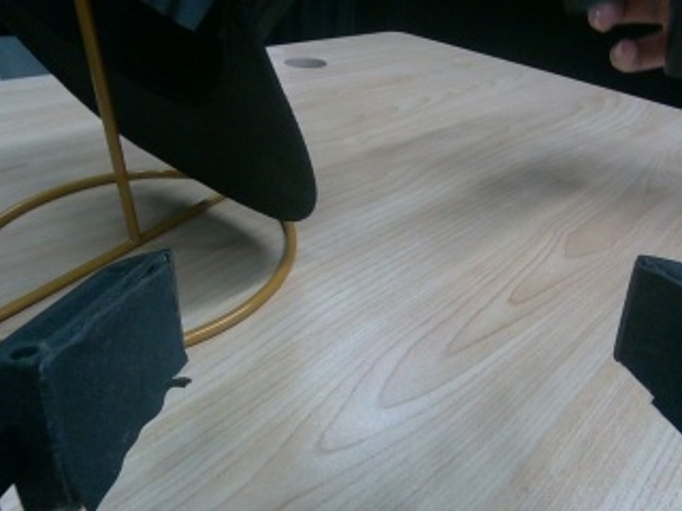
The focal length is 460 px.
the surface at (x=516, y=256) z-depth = 249 mm
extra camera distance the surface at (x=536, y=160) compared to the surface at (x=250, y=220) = 90 mm
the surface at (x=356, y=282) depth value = 226 mm
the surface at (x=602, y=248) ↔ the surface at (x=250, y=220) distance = 203 mm
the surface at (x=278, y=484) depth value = 144 mm
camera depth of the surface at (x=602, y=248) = 261 mm
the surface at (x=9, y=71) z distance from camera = 1420 mm
